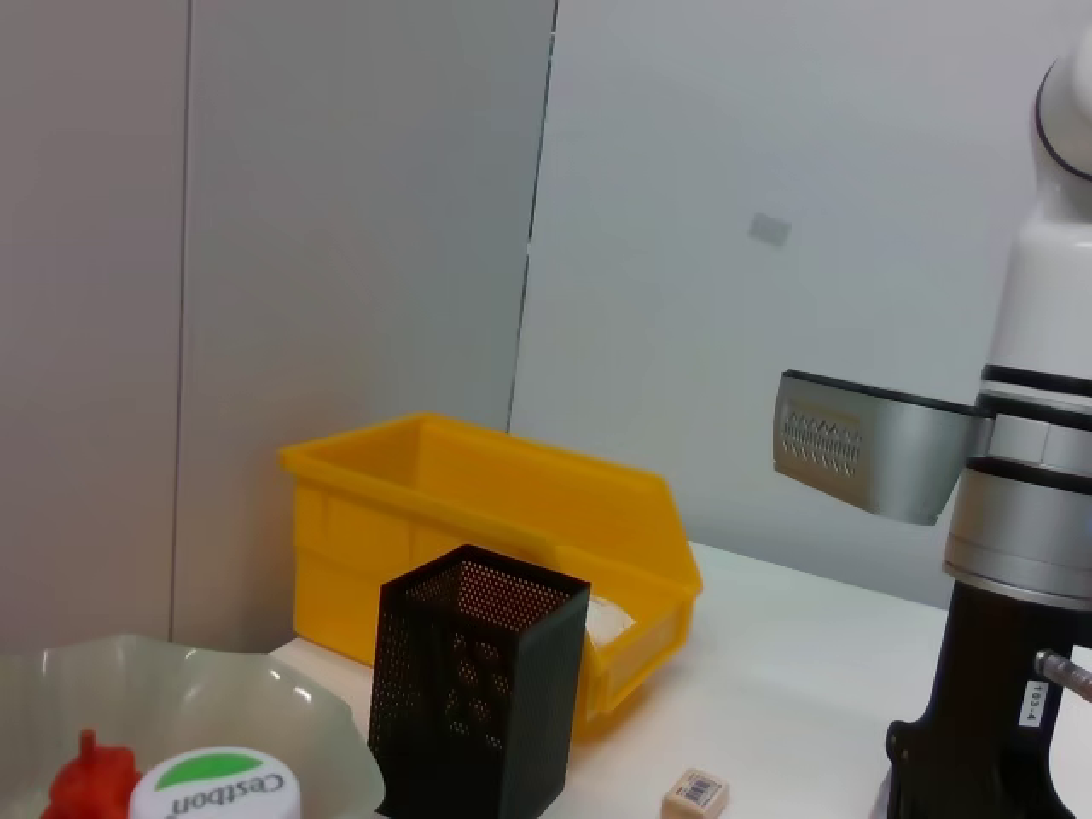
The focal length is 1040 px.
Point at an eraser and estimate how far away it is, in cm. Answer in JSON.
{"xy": [693, 792], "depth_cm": 50.2}
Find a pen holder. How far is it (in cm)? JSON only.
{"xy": [470, 700], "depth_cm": 44.2}
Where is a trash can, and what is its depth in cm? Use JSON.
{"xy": [493, 545], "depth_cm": 53.0}
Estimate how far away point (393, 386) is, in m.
0.743
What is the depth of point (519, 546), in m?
0.521
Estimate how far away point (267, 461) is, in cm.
63.0
